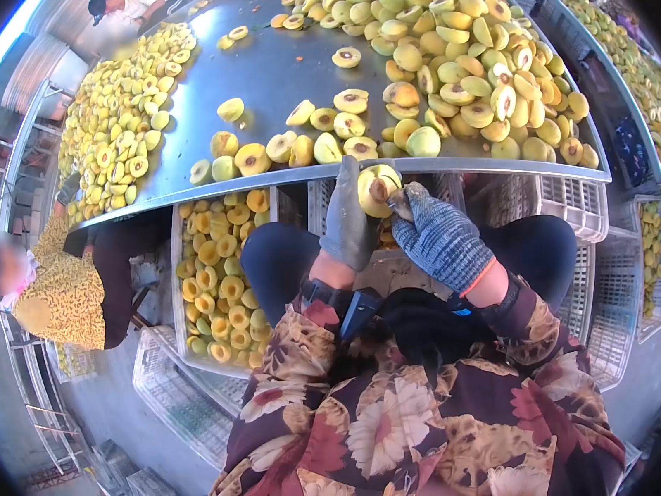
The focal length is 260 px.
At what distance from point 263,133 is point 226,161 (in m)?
0.108

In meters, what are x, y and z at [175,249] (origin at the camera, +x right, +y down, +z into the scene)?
(-0.466, 0.005, 0.662)

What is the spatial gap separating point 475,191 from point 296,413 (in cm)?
72.2

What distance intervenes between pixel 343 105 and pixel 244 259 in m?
0.333

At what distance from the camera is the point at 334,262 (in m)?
0.304

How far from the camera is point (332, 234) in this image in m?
0.293

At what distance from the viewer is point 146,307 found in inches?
39.14

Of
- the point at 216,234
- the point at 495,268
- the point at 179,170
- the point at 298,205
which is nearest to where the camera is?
the point at 495,268

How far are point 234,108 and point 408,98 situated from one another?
358mm

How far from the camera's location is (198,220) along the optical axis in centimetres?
63.4

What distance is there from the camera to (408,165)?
1.221 feet

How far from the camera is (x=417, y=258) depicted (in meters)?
0.264

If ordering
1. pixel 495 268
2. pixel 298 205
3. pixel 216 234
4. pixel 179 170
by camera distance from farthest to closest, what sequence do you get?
pixel 298 205
pixel 216 234
pixel 179 170
pixel 495 268

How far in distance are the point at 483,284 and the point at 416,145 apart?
0.815ft

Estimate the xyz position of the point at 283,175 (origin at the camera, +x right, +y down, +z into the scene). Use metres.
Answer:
(-0.079, -0.123, 0.414)

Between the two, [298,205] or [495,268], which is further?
[298,205]

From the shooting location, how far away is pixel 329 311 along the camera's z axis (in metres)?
0.300

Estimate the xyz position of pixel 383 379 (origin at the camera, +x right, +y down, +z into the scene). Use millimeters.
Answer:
(59, 146, 252)

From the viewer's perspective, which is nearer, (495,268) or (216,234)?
(495,268)

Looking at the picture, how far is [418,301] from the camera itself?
1.370 feet

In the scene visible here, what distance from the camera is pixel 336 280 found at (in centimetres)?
30.5

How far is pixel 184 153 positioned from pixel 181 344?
0.544 meters
